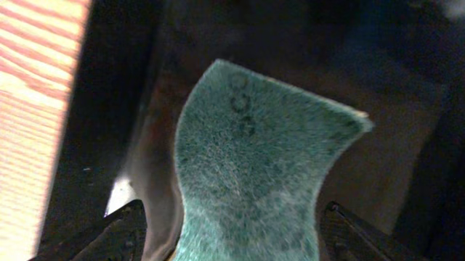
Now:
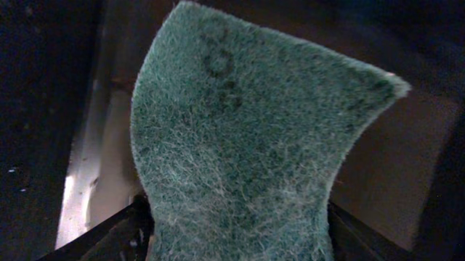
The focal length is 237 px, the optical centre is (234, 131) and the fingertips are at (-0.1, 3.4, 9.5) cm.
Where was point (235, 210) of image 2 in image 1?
[247, 205]
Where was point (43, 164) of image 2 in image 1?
[103, 167]
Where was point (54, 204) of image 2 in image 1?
[106, 195]
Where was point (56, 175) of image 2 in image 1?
[110, 175]
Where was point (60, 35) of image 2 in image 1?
[123, 72]
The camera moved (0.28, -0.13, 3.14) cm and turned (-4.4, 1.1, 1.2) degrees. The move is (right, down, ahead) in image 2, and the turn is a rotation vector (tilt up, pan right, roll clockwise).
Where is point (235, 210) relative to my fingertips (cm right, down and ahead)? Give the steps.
In image 1: (247, 205)
Lens distortion: small
With the camera's turn undone = (247, 205) rotated by (4.4, -1.1, -1.2) degrees = (244, 185)
Disparity in y = 185 - 210 = -25 px
Pixels from centre = 185 - 131 = 54 px
Depth = (focal length * move down - pixels from centre * move ahead) / disparity = (237 * (-0.13) - 54 * 3.14) / (-25) = (-30.81 - 169.56) / (-25) = -200.37 / (-25) = 8.0 cm
Right of the camera = (x - centre x) * depth / focal length = (235 - 234) * 8.0 / 237 = 0.0 cm
Down from the camera = (y - centre y) * depth / focal length = (210 - 131) * 8.0 / 237 = 2.7 cm
Offset = (right, down, depth) - fingertips = (0.0, 2.7, 8.0) - (-0.1, 3.4, 9.5) = (0.1, -0.7, -1.5) cm
Between the fingers? maybe
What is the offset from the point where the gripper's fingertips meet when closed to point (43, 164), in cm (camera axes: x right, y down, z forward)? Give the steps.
In image 1: (103, 167)
Lens distortion: small
With the camera's turn undone = (103, 167) rotated by (4.4, -1.1, -1.2) degrees = (99, 152)
Disparity in x = 99 - 43 = 56 px
Pixels from centre = 99 - 234 = -135 px
Depth = (focal length * move right - pixels from centre * move ahead) / disparity = (237 * 0.28 - (-135) * 3.14) / 56 = (66.36 - (-423.9)) / 56 = 490.26 / 56 = 8.8 cm
Right of the camera: about -7.2 cm
Down from the camera: about 1.3 cm
Offset = (right, down, depth) - fingertips = (-7.2, 1.3, 8.8) - (-0.1, 3.4, 9.5) = (-7.1, -2.1, -0.7) cm
Between the fingers? no
